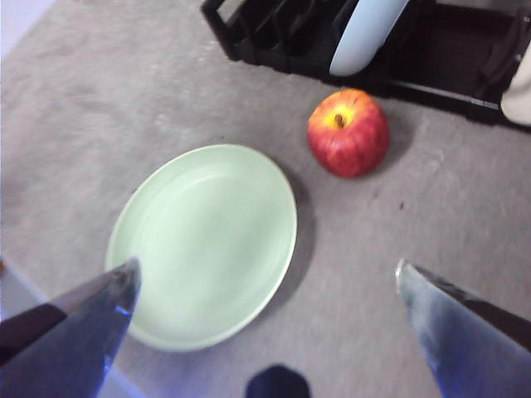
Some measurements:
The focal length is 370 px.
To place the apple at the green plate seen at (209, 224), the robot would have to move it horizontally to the left in the image.
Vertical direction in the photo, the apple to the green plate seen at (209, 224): down.
